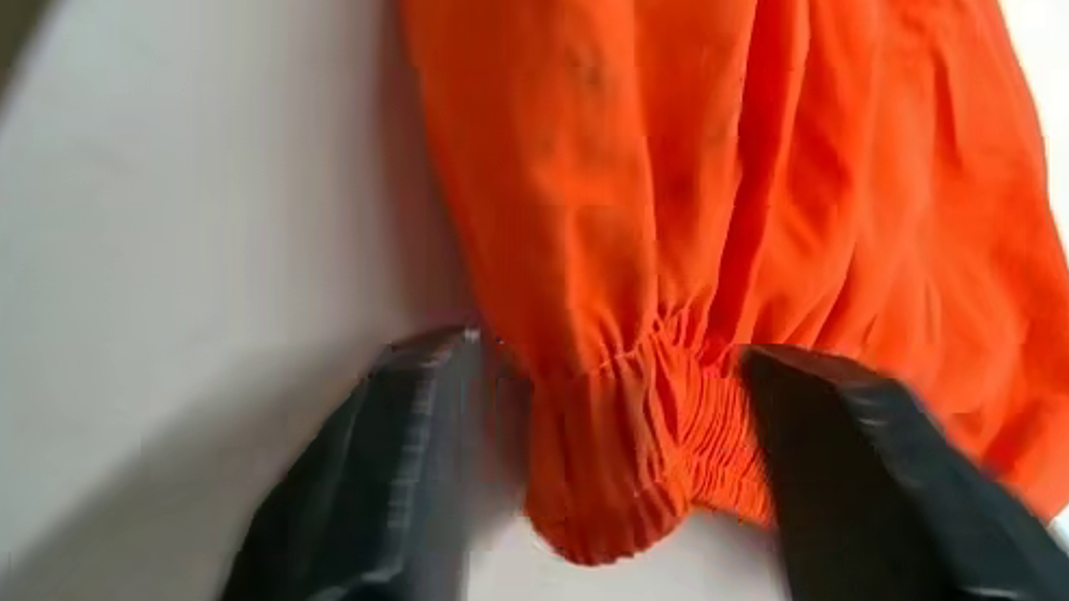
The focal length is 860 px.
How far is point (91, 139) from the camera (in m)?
0.094
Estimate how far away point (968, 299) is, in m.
0.247
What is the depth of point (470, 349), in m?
0.094
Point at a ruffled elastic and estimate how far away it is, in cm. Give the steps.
Position in the image: (639, 439)
Endpoints: (613, 358), (658, 539)
Apparent size = sqrt((658 - 613)^2 + (539 - 358)^2) = 187 px
True size ≈ 2.5 cm
Depth = focal length * true size / apparent size = 860 * 2.5 / 187 = 11.5 cm
